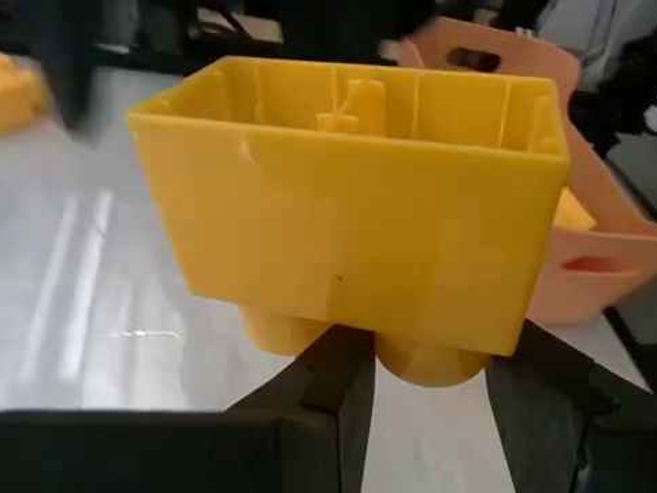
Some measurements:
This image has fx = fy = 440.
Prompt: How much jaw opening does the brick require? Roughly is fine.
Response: 0.06m.

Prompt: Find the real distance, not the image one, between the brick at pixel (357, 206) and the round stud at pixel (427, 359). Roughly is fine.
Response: 0.04m.

